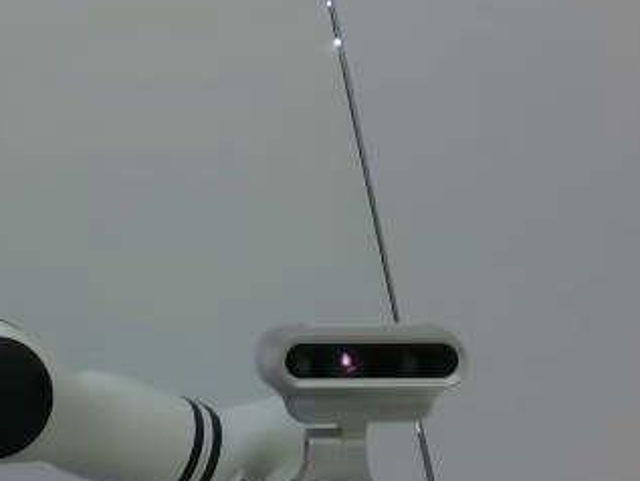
Query: Give me the direct distance from the spot at pixel [620, 364] to the spot at pixel [142, 223]. I need it in inches.
Result: 14.2 inches
Query: The spot at pixel [449, 182] is how far from the camera? I need it in inches.
Result: 35.3 inches
Query: depth from camera for the spot at pixel [142, 223]
I need it in inches.
Result: 33.9 inches
Query: What's the camera's distance to the spot at pixel [11, 243]? I need it in inches.
Result: 33.4 inches
Query: What depth would a depth sensor at the camera report for the spot at pixel [350, 433]? I need it in inches.
Result: 22.1 inches
Query: How far away from the viewer does the spot at pixel [620, 364] sit? I need it in inches.
Result: 35.8 inches
